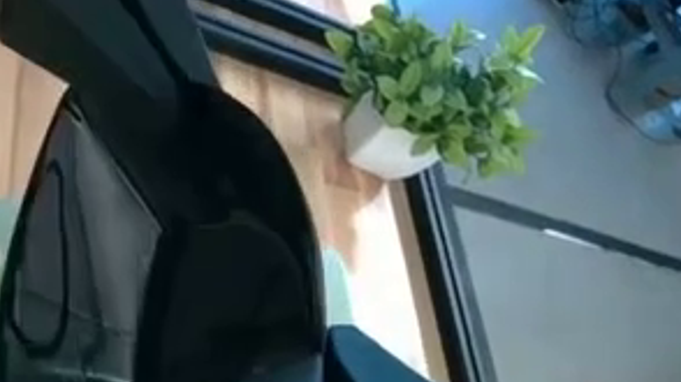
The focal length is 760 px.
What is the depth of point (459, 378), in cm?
59.8
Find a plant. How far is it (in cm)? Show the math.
Pixel: (445, 93)
Endpoints: (342, 78), (519, 101)
Span in pixels = sqrt((519 - 342)^2 + (101 - 78)^2) = 178 px
Actual span: about 13.8 cm
Depth = focal length * actual span / span in pixels = 760 * 13.8 / 178 = 58.9 cm
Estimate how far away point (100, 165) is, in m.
0.138
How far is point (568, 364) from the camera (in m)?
2.222
